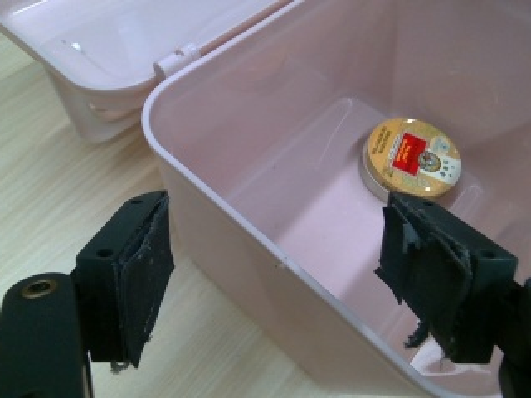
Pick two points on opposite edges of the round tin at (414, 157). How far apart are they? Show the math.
Physical size ≈ 7.2 cm
Edge pixels: (360, 160), (458, 156)
Apparent size = √((458 − 360)² + (160 − 156)²) = 98 px
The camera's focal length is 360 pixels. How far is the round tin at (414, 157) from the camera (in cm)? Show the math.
Distance from the camera = focal length × physical size / apparent size = 360 × 7.2 / 98 = 26.4 cm
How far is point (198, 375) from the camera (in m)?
0.209
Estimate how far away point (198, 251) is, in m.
0.205
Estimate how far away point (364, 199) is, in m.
0.271
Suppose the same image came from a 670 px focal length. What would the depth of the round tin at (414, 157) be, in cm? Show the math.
Distance from the camera = focal length × physical size / apparent size = 670 × 7.2 / 98 = 49.2 cm
